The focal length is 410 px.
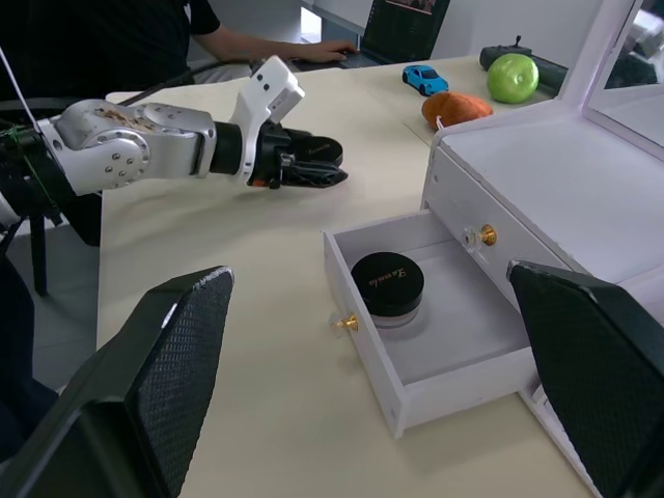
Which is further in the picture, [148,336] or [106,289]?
[106,289]

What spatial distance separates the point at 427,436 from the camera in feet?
0.84

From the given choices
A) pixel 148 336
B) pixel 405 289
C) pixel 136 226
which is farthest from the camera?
pixel 136 226

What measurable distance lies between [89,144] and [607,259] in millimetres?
339

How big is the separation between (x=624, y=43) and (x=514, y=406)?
0.25 meters

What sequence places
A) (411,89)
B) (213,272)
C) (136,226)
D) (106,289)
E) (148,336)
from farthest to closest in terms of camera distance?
1. (411,89)
2. (136,226)
3. (106,289)
4. (213,272)
5. (148,336)

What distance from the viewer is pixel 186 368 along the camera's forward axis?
71 mm

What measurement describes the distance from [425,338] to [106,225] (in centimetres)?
32.4

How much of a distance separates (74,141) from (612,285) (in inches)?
13.27

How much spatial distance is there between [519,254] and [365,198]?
23.2 centimetres

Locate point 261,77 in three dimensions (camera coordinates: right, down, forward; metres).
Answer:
(-0.066, -0.155, 0.373)

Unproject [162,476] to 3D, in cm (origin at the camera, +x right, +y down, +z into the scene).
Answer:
(-2.7, 3.7, 6.3)

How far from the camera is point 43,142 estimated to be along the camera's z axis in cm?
28.8

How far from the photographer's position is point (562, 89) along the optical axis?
0.30 metres

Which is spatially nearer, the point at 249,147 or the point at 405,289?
the point at 405,289

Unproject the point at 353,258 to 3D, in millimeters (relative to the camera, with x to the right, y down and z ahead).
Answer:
(16, 11, 335)

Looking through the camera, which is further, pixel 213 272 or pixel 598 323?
pixel 213 272

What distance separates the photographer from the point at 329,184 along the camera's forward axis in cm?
44.4

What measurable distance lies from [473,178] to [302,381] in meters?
0.18

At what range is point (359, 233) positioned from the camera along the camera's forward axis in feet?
1.05

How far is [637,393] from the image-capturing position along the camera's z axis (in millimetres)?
62

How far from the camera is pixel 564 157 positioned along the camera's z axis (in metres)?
0.28

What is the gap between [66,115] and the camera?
0.980ft
